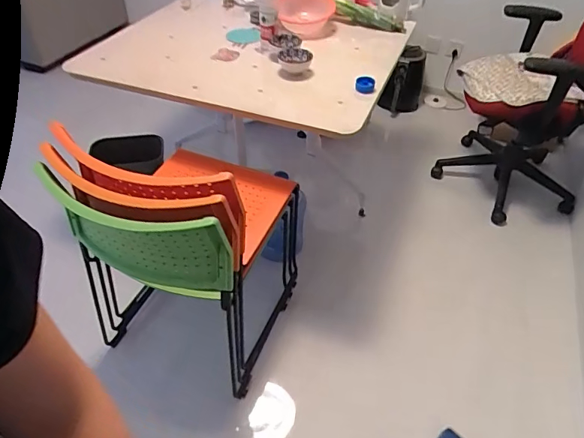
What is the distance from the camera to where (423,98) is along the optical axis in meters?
2.518

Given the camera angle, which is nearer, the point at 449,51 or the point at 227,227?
the point at 227,227

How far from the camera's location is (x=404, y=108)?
2369 millimetres

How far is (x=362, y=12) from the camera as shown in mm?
1512

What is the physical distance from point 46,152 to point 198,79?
0.593m

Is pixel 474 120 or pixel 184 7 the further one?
pixel 474 120

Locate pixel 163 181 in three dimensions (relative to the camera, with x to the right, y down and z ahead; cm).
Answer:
(-24.8, -7.3, 84.5)

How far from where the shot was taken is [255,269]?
1.662 metres

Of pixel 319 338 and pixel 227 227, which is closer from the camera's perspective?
pixel 227 227

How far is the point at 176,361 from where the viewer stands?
1.452m

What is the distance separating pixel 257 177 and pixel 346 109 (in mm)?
330

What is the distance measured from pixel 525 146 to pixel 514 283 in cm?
66.8

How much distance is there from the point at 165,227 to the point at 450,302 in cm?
155.3

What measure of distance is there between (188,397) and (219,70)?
1.026 m

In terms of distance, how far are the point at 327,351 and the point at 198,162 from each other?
0.813 metres

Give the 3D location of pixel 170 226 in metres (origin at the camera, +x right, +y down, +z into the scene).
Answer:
(-0.233, 0.015, 0.844)

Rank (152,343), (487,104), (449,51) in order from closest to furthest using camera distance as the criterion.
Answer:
(152,343) < (487,104) < (449,51)

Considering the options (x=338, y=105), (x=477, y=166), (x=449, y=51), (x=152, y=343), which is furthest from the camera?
(x=449, y=51)

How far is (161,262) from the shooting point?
3.256 feet

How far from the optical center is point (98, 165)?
881 mm

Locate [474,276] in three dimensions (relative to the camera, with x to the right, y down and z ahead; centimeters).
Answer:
(84.1, 26.4, 202.1)

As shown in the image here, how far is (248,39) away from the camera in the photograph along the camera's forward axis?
1401 mm

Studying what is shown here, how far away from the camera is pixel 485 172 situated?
6.779 feet
